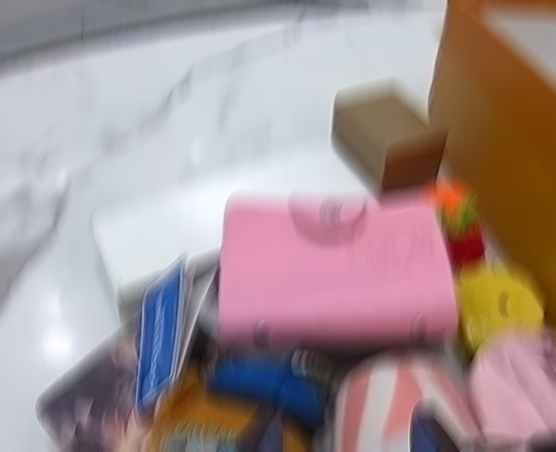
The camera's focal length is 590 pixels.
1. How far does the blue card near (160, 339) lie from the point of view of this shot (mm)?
228
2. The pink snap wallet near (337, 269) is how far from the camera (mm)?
243
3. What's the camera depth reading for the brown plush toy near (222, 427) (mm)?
187
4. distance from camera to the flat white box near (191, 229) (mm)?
297
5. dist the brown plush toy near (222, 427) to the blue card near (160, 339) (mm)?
55
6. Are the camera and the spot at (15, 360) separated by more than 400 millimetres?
No
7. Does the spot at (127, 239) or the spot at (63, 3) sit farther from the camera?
spot at (63, 3)
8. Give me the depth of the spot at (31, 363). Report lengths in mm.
268
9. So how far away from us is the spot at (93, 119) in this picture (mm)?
417
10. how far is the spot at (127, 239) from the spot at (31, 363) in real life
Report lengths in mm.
81
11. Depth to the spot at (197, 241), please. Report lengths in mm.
291
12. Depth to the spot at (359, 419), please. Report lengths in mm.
184
